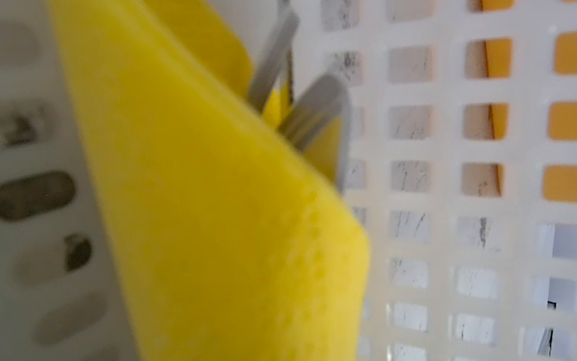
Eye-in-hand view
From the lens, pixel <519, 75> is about 7cm away.
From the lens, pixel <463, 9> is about 8cm away.
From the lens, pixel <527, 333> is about 9cm away.
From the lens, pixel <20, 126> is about 6cm away.
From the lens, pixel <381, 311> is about 11cm away.
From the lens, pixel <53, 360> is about 7cm away.
